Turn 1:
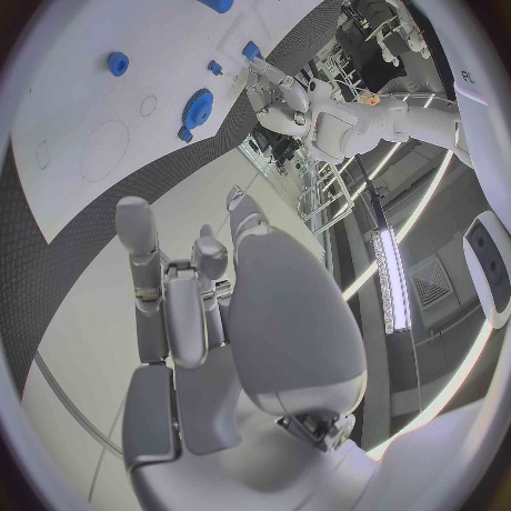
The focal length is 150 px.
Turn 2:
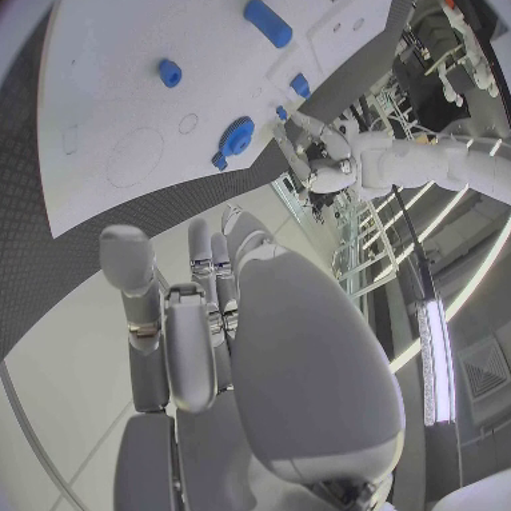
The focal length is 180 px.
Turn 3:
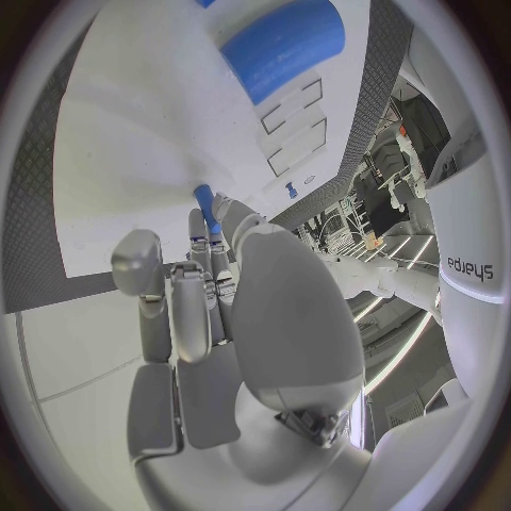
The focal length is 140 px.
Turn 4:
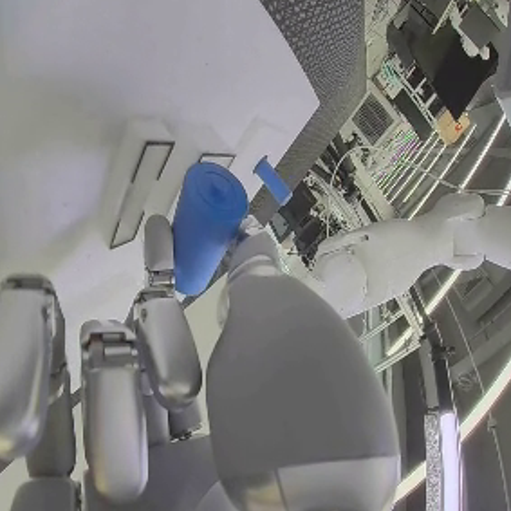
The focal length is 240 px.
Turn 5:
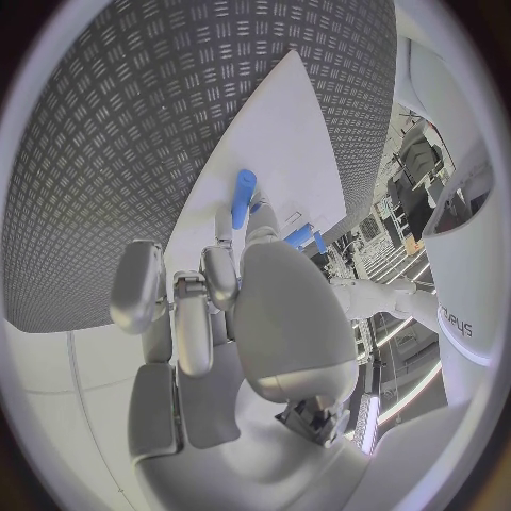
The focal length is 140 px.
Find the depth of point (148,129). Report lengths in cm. 5.8 centimetres
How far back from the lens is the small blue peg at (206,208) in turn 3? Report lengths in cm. 12.7 centimetres
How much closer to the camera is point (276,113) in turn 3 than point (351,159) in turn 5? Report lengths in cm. 5.9 centimetres
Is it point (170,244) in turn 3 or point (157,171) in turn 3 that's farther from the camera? point (170,244) in turn 3
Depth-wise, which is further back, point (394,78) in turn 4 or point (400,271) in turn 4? point (394,78) in turn 4
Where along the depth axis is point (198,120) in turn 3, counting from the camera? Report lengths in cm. 7.8 centimetres
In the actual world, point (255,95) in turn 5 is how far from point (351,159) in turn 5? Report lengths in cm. 15.8 centimetres
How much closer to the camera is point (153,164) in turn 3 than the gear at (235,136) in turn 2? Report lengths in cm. 14.9 centimetres
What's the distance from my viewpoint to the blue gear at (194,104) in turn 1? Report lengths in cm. 16.0 centimetres
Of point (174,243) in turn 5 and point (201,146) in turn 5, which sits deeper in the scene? point (174,243) in turn 5
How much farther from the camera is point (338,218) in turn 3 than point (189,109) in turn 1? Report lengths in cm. 199.8 centimetres
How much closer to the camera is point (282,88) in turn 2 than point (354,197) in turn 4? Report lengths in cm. 57.3 centimetres
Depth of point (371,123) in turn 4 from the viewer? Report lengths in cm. 211.5 centimetres
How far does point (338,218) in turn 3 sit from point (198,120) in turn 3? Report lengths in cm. 261.0 centimetres
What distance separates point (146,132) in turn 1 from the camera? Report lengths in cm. 13.5 centimetres
